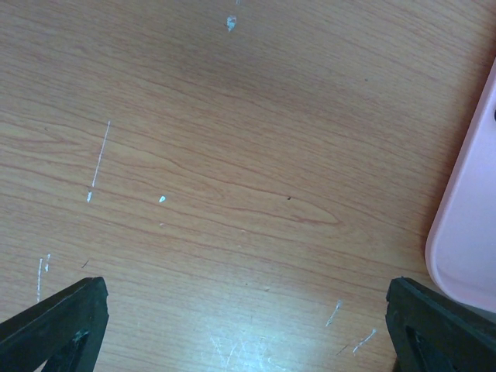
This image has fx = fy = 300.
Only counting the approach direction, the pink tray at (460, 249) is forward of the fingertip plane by 0.09 m.
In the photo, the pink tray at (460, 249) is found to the right of the gripper.
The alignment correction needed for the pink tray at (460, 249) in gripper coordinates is 0.14 m right and 0.05 m down.
